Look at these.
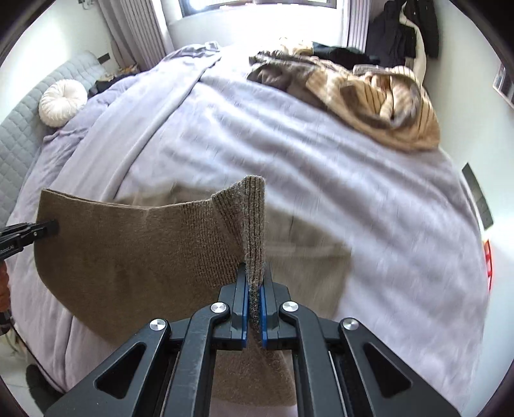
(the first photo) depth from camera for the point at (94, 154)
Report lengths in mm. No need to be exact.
The point at (94, 154) sits about 462 mm away.
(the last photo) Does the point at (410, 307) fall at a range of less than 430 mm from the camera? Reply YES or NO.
YES.
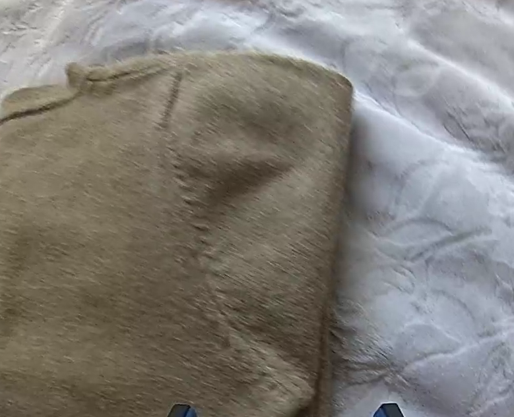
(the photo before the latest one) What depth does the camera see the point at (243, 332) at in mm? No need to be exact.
About 70 mm.
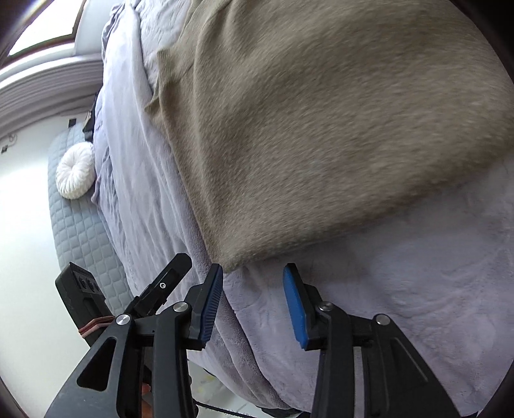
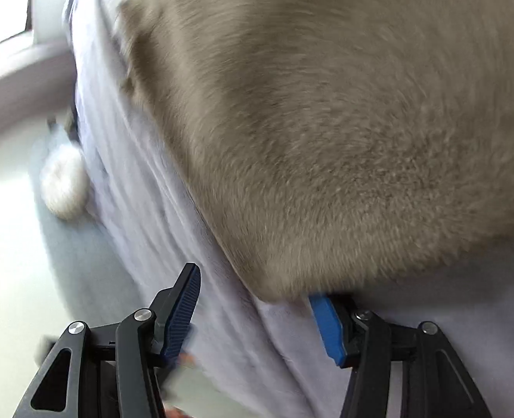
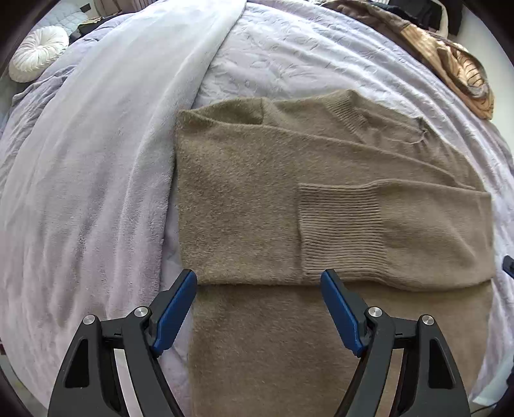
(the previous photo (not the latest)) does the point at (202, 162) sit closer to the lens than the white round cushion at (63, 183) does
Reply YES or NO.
YES.
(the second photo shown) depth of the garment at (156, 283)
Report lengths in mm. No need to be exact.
Estimated at 183 mm.
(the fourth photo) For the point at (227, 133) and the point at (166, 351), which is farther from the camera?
The farther one is the point at (227, 133).
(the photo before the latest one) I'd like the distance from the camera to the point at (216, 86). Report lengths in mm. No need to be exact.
Its depth is about 78 mm.
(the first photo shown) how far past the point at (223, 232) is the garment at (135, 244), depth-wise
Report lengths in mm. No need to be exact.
The garment at (135, 244) sits 21 mm further back.
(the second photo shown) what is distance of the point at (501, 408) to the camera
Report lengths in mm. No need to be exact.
It's roughly 140 mm from the lens.
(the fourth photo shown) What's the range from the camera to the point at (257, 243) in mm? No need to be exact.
Roughly 96 mm.
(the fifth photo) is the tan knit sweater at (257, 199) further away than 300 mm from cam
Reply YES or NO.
NO.
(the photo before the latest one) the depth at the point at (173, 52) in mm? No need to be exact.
Its depth is about 91 mm.
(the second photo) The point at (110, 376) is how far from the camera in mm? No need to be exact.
The depth is 172 mm.
